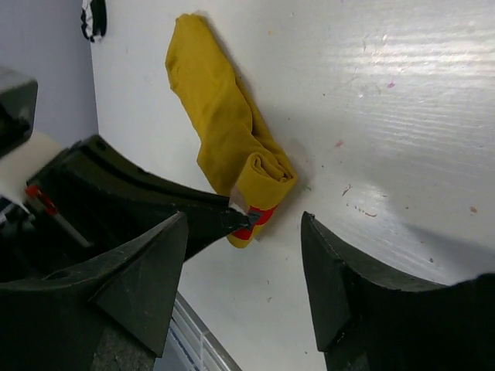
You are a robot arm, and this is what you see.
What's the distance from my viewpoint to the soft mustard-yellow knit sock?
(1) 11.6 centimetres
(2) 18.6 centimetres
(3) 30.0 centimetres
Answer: 2
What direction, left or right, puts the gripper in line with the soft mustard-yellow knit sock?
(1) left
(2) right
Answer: 2
